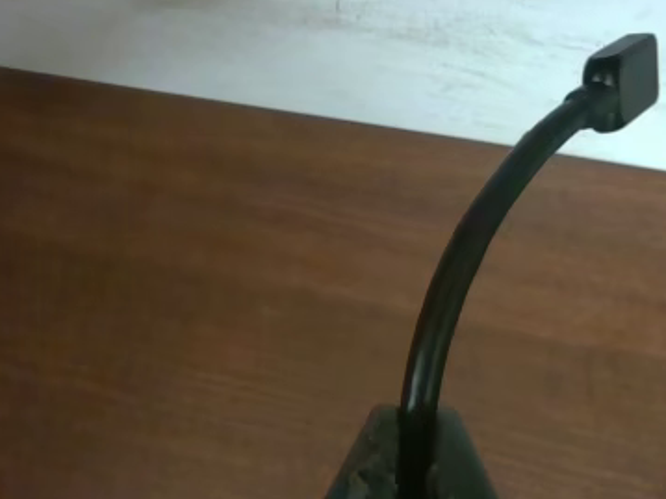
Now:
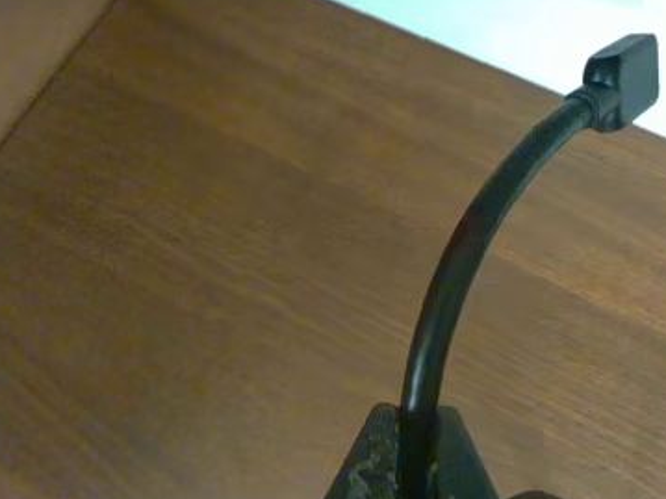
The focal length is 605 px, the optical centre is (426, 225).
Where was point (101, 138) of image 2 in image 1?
out of view
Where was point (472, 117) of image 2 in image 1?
[255, 162]
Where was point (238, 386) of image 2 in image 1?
[62, 477]
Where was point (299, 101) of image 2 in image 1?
[89, 186]
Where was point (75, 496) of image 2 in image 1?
out of view
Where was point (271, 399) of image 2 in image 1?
[97, 481]
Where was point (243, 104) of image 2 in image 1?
[36, 203]
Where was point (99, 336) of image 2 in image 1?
out of view
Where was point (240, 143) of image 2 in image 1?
[36, 241]
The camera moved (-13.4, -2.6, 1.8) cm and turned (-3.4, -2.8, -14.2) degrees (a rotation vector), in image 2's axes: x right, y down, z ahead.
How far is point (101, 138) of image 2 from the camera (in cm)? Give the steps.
Same point in image 1: out of view, so can't triangulate
Estimated depth ≈ 47.8 cm
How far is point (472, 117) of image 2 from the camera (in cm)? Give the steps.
Same point in image 1: (255, 162)
Lens distortion: small
With the camera's turn undone = (255, 162) rotated by (3.4, 2.8, 14.2) degrees = (310, 90)
Shift in x = 310 − 472 = -162 px
Pixels from centre = 310 − 426 = -116 px
Depth = (focal length × move right − pixels from centre × move ahead) / shift = (605 × (-13.4) − (-116) × 1.8) / (-162) = (-8107 − (-208.8)) / (-162) = -7898.2 / (-162) = 48.8 cm
